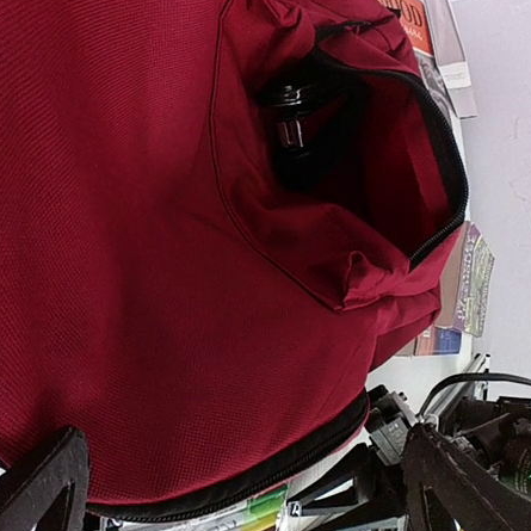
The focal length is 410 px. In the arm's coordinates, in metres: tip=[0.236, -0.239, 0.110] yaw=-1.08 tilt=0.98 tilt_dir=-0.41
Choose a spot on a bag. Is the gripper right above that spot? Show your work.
Bag: pixel (106, 269)
Where the gripper would land: (172, 419)
Offset right in the image ~ -0.014 m
Offset up in the image ~ 0.046 m
Image right, in the arm's axes = (cos(yaw), sin(yaw)) = (cos(-1.08), sin(-1.08)) = (0.471, -0.882)
Image up, in the arm's axes = (-sin(yaw), cos(yaw)) = (0.882, 0.471)
Move = offset right * image right + offset up * image up = -0.014 * (0.471, -0.882) + 0.046 * (0.882, 0.471) = (0.034, 0.034) m
New position = tip + move = (0.236, -0.239) + (0.034, 0.034) = (0.270, -0.205) m
Distance to move = sqrt(0.034**2 + 0.034**2) = 0.048 m
Lined up (within 0.02 m)? 0.048 >= 0.02, so no
